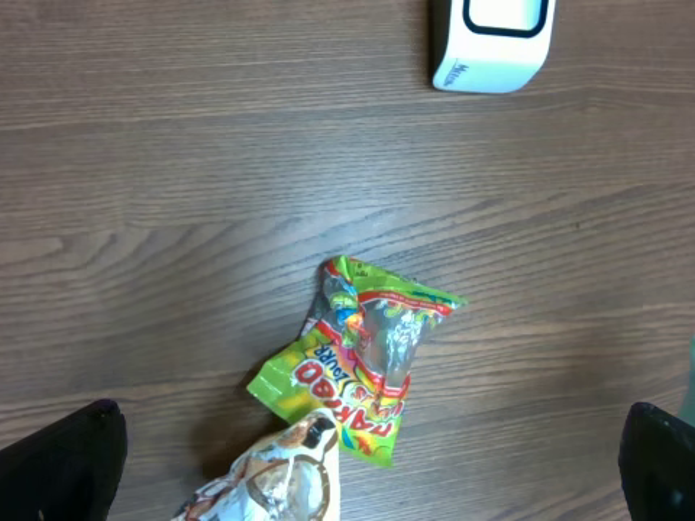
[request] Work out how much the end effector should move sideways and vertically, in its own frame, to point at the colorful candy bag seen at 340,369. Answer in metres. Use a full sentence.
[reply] To center the colorful candy bag seen at 340,369 on the tool axis, the gripper moves 0.021 m left and 0.165 m down.
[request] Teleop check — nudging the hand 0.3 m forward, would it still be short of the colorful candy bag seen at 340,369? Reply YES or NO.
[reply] NO.
